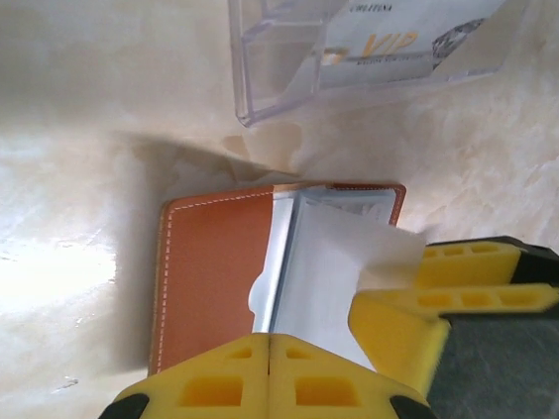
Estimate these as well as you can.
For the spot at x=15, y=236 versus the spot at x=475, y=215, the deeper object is the spot at x=475, y=215.
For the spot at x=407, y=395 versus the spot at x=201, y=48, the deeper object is the spot at x=201, y=48.
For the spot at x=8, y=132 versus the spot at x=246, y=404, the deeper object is the spot at x=8, y=132.
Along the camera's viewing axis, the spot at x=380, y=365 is five inches out.
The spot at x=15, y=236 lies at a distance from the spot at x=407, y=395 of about five inches.
